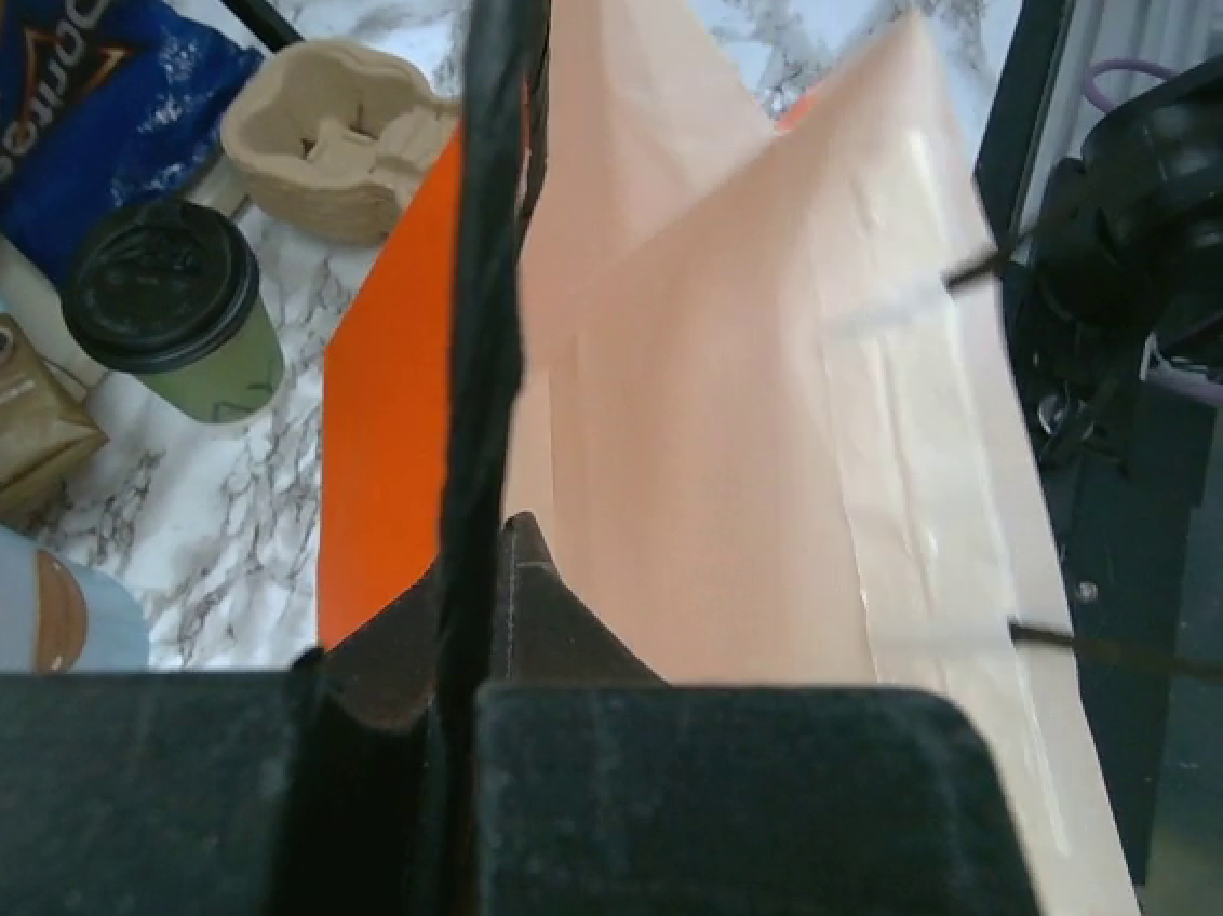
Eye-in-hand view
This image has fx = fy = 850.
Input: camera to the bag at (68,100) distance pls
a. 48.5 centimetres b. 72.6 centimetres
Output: a.
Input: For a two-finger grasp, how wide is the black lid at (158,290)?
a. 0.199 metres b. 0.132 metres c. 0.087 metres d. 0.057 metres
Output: c.
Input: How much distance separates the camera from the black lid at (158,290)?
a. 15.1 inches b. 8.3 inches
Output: a.
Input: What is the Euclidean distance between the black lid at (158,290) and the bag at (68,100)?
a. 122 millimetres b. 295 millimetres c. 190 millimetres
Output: c.
